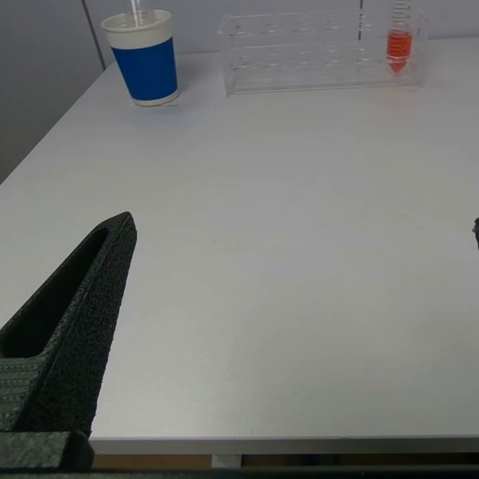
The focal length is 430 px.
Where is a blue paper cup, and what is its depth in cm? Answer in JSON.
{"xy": [142, 40], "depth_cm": 46.5}
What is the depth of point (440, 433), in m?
0.202
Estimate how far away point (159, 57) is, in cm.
48.8
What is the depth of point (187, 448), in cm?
21.2
